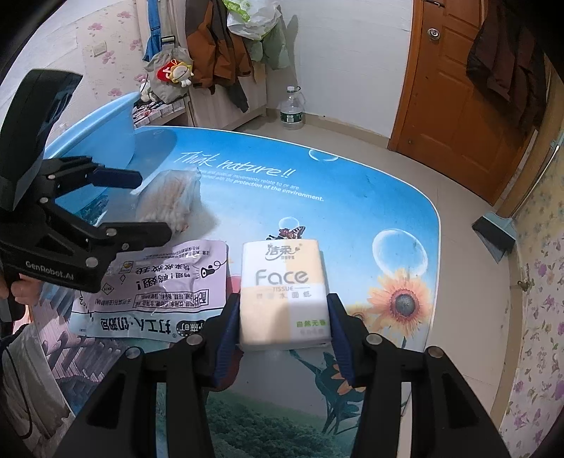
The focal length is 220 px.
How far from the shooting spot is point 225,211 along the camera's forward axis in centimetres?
17.6

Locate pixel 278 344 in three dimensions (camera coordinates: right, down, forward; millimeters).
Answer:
(-2, 49, 94)

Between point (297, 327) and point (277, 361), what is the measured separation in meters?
0.030

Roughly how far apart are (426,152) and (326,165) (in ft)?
4.386

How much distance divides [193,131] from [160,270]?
25.8 centimetres

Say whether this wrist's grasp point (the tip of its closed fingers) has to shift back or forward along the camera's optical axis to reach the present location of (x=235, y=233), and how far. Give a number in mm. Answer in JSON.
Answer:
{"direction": "forward", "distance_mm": 32}

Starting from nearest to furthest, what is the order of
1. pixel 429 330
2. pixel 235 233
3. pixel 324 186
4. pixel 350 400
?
pixel 350 400 < pixel 429 330 < pixel 235 233 < pixel 324 186

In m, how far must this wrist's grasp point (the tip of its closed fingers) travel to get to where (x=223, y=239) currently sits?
0.066

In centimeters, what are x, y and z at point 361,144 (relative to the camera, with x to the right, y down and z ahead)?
(52.6, -64.3, 127.1)

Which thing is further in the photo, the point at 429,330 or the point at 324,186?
the point at 324,186

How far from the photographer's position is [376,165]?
1.146m

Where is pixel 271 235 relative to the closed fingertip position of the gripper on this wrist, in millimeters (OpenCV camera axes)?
(-9, -41, 31)

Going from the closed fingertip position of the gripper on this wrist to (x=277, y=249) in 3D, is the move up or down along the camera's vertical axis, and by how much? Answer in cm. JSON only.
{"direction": "up", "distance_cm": 3.2}

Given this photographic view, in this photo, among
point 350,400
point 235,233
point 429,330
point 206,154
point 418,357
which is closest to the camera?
point 418,357

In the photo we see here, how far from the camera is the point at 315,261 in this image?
12.2cm

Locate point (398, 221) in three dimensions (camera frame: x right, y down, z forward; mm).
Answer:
(102, -17, 169)

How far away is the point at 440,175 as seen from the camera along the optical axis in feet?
3.635

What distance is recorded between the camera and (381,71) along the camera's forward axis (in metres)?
0.882

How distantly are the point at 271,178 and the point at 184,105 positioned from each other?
1102mm

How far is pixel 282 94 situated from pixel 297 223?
5.336ft

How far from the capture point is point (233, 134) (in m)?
0.269

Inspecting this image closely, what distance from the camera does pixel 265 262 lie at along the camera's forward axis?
0.121 metres

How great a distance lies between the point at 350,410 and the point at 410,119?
1453mm

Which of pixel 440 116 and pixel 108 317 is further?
pixel 440 116

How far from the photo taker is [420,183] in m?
1.056

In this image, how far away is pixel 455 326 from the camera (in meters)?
0.585

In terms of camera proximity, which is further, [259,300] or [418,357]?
[259,300]
